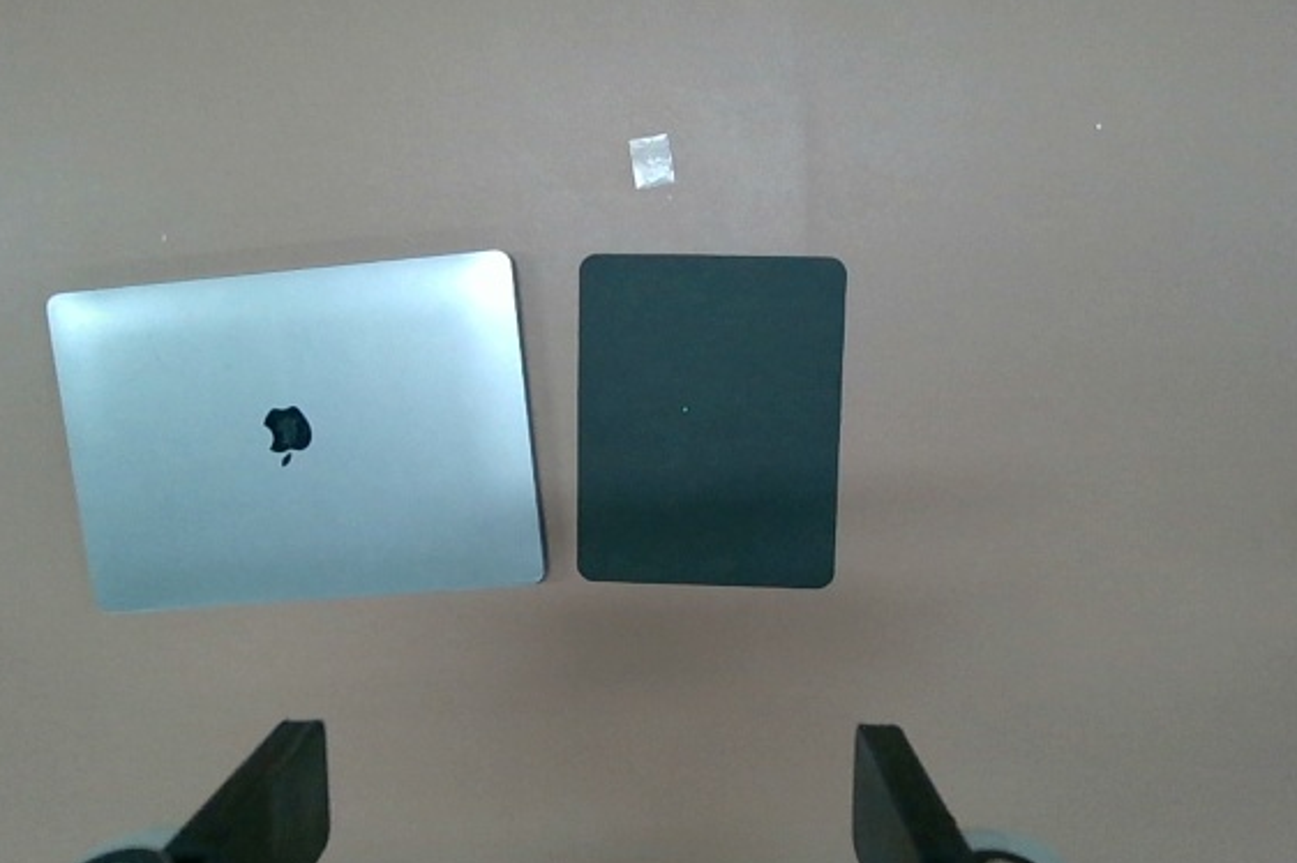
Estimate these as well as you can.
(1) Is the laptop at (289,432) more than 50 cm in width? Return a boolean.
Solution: false
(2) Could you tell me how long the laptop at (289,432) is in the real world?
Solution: 30.6 cm
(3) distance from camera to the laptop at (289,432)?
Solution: 57.0 cm
